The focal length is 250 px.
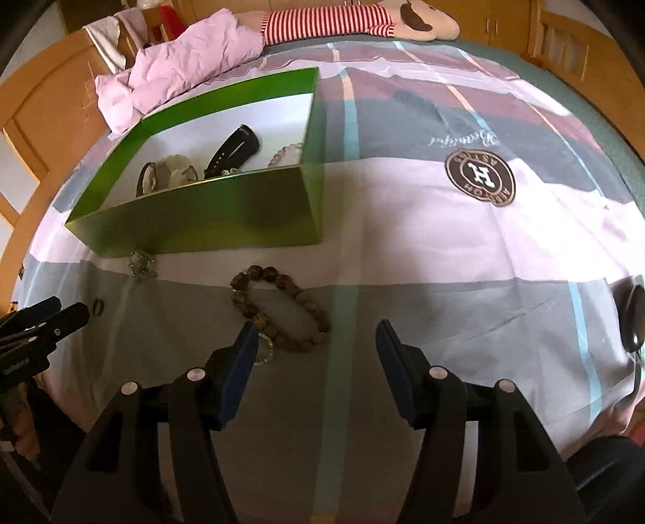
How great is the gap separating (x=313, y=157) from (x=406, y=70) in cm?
41.2

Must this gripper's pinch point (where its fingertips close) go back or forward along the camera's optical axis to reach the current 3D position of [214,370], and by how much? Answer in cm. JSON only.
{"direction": "back", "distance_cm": 5.3}

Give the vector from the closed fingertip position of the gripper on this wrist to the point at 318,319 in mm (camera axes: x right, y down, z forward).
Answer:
(-2, -1, 24)

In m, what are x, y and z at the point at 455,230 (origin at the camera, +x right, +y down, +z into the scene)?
(0.106, -0.025, 0.172)

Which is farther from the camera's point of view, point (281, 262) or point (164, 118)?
point (164, 118)

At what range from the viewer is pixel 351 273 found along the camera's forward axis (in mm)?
167

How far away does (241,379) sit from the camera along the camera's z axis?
3.28 inches

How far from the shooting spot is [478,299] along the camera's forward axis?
143 mm

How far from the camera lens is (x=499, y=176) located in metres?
0.19

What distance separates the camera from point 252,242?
182mm

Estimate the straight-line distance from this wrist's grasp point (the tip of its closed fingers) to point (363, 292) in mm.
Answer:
44

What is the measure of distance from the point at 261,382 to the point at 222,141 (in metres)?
0.29

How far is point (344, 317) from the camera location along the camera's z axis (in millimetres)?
152

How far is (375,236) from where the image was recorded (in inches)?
7.06

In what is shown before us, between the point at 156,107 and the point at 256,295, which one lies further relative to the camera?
the point at 156,107

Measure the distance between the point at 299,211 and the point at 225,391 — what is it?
0.11m

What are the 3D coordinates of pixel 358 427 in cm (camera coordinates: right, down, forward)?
(2.2, 9.3, 11.7)

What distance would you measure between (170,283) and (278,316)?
10.5 centimetres

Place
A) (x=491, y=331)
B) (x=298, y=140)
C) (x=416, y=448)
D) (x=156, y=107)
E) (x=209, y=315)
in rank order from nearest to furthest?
(x=416, y=448) < (x=491, y=331) < (x=209, y=315) < (x=298, y=140) < (x=156, y=107)

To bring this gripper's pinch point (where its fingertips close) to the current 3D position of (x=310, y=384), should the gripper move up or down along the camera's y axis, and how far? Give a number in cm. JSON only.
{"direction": "down", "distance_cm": 3.5}

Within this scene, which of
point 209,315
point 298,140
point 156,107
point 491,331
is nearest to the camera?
point 491,331

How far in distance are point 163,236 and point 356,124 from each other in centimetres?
23.8

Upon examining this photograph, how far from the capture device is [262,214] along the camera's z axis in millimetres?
153

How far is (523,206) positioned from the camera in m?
0.17

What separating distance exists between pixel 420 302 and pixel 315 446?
11.0 centimetres

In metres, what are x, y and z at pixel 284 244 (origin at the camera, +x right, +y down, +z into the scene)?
(-0.026, -0.013, 0.183)
